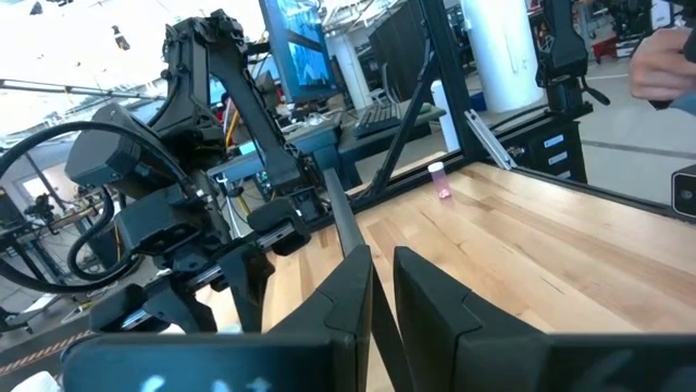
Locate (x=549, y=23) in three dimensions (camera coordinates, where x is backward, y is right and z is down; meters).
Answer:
(-0.671, 0.383, -0.339)

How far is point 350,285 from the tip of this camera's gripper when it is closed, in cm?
3.5

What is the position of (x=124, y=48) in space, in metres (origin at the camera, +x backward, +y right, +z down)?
(-4.013, -2.610, -1.742)

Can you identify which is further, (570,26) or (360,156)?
(360,156)

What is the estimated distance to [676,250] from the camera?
31.9 cm

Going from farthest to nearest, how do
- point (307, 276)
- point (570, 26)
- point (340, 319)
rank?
point (570, 26)
point (307, 276)
point (340, 319)

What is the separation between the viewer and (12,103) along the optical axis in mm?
3840

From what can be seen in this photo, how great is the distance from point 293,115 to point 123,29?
386.2 centimetres

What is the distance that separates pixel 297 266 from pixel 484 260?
1.000 feet

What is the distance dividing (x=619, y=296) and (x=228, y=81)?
586mm

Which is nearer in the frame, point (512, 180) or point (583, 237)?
point (583, 237)

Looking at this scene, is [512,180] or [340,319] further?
[512,180]

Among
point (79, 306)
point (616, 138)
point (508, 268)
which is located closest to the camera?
point (508, 268)

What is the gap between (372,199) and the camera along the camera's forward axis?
70.5cm

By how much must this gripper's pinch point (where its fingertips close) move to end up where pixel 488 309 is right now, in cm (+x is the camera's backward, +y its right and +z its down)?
(4.4, 1.6, 0.1)

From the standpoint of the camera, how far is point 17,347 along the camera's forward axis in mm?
2930

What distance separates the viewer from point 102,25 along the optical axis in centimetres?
389.9

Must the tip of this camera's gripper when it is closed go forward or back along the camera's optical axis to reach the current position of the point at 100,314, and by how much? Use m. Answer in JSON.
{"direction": "forward", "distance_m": 0.179}

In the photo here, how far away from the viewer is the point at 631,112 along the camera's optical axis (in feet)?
9.661

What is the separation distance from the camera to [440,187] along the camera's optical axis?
2.026 ft

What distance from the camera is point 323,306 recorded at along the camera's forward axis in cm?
6.7

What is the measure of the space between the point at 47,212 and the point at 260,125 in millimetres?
4203

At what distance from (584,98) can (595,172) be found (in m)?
1.776

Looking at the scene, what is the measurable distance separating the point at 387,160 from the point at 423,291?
0.642m

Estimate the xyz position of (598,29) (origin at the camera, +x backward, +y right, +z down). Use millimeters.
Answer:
(-4548, 3236, -2217)

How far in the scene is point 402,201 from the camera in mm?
672

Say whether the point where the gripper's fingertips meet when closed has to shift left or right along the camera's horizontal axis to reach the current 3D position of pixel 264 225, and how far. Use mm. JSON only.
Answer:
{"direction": "left", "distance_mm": 88}
